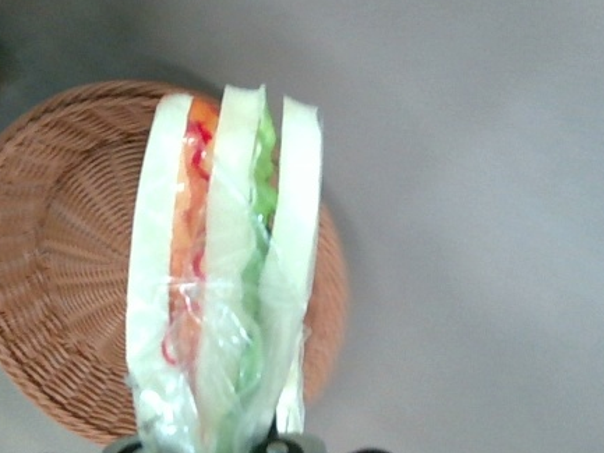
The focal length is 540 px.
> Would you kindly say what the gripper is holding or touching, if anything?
The gripper appears to be holding a sandwich in clear plastic wrap.
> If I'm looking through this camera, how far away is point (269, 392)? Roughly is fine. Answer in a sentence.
Point (269, 392) is at a depth of 13 cm.
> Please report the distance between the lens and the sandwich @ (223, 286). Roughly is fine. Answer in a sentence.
The distance between the lens and the sandwich @ (223, 286) is 14 cm.
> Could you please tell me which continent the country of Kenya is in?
Kenya is in Africa.
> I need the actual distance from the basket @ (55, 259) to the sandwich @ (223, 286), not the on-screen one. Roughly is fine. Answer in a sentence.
The 3D distance between the basket @ (55, 259) and the sandwich @ (223, 286) comes to 35 cm.
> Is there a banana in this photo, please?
No, there isn't.
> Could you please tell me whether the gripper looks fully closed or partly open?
Partly open
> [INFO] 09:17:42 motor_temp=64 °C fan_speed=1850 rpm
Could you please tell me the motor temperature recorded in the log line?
64 °C
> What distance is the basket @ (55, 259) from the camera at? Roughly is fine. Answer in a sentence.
The basket @ (55, 259) is at a depth of 44 cm.
